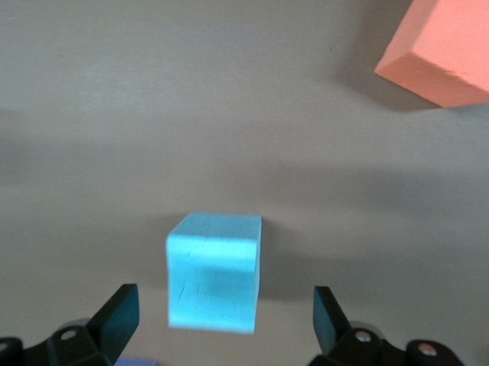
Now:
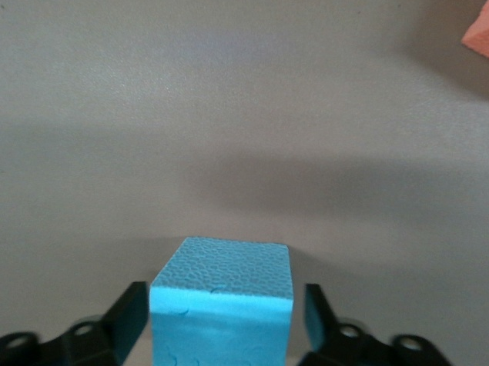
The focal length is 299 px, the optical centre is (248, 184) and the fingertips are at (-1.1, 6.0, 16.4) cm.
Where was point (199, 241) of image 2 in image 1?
[199, 213]
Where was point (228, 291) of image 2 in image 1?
[216, 236]
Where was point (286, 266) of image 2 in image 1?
[258, 226]
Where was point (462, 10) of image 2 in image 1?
[372, 51]
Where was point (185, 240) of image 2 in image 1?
[189, 213]
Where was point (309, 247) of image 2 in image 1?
[277, 218]
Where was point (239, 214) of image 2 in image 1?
[226, 194]
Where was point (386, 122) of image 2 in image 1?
[328, 130]
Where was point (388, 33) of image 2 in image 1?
[324, 66]
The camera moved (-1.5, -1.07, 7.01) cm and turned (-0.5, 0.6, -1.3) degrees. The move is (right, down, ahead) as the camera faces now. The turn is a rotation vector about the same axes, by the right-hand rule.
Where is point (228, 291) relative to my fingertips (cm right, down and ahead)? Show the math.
Same point in image 1: (216, 236)
Lens distortion: small
Corrected for the turn = (216, 236) rotated by (0.5, -0.6, 1.3) degrees = (212, 233)
Disparity in y = 233 - 291 = -58 px
Pixels from centre = 233 - 184 = 49 px
Depth = (focal length * move down - pixels from centre * move ahead) / disparity = (299 * (-1.07) - 49 * 7.01) / (-58) = (-319.93 - 343.49) / (-58) = -663.42 / (-58) = 11.4 cm
Right of the camera = (x - centre x) * depth / focal length = (228 - 248) * 11.4 / 299 = -0.8 cm
Down from the camera = (y - centre y) * depth / focal length = (291 - 184) * 11.4 / 299 = 4.1 cm
Offset = (right, down, depth) - fingertips = (-0.8, 4.1, 11.4) - (-1.1, 6.0, 16.4) = (0.3, -1.9, -5.0) cm
Would closing now pinch that exact spot? no
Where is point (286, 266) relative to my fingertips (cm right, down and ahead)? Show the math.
Same point in image 1: (258, 226)
Lens distortion: small
Corrected for the turn = (258, 226) rotated by (0.5, -0.6, 1.3) degrees = (254, 224)
Disparity in y = 224 - 266 = -42 px
Pixels from centre = 224 - 184 = 40 px
Depth = (focal length * move down - pixels from centre * move ahead) / disparity = (299 * (-1.07) - 40 * 7.01) / (-42) = (-319.93 - 280.4) / (-42) = -600.33 / (-42) = 14.3 cm
Right of the camera = (x - centre x) * depth / focal length = (286 - 248) * 14.3 / 299 = 1.8 cm
Down from the camera = (y - centre y) * depth / focal length = (266 - 184) * 14.3 / 299 = 3.9 cm
Offset = (right, down, depth) - fingertips = (1.8, 3.9, 14.3) - (-1.1, 6.0, 16.4) = (2.9, -2.1, -2.1) cm
Would closing now pinch that exact spot? no
